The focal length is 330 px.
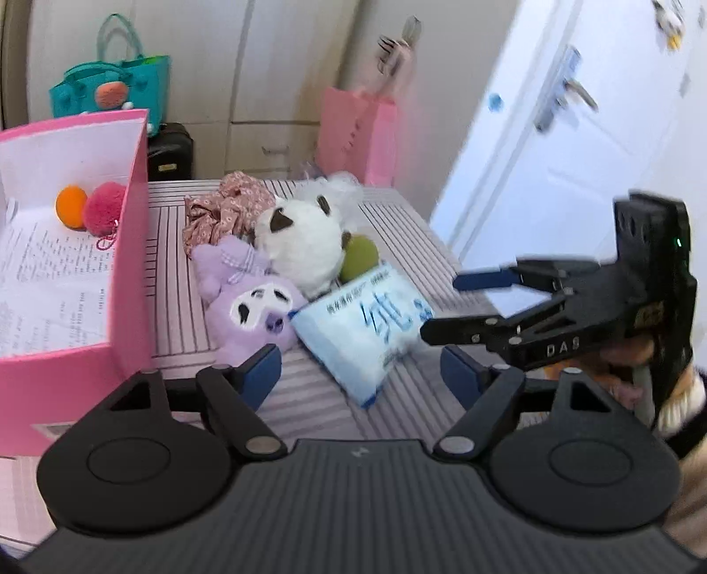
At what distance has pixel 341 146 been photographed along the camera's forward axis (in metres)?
0.864

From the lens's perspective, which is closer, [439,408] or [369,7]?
[439,408]

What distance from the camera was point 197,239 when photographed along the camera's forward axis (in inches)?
10.45

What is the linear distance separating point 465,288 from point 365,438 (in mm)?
150

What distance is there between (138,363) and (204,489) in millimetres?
127

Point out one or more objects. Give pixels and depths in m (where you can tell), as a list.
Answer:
- green ball [360, 258]: 0.302 m
- orange ball [71, 205]
- red pompom [105, 207]: 0.245 m
- pink box [128, 274]

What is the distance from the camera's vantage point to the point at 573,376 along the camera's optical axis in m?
0.081

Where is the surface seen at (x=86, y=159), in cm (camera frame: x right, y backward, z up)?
(-28.4, -24.3, 12.0)

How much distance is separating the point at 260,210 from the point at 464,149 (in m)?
0.468

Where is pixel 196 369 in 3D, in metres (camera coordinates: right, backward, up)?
(-0.112, -0.204, -0.067)

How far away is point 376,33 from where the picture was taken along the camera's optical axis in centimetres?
81.0

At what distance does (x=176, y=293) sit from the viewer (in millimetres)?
244

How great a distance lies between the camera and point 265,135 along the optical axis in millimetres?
1038

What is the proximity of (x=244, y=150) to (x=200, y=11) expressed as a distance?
51.8 centimetres

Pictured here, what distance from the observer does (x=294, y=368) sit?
0.231 meters

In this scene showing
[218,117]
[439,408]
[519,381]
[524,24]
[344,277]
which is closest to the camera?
[519,381]

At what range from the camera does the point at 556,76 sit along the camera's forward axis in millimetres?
509

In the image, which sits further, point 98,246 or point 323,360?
point 98,246
